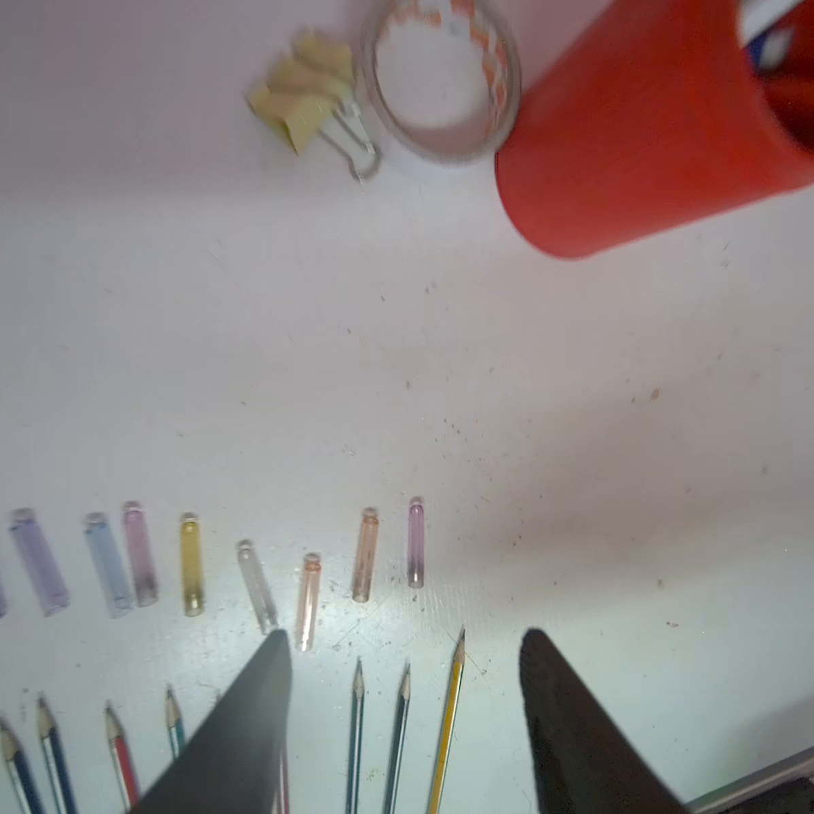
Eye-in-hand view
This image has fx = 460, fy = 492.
Q1. Quick one: lateral offset from the jaws to the shed covers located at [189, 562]?
A1. left 4.7 inches

Q2. Camera distance of the shed covers?
A2. around 10.0 inches

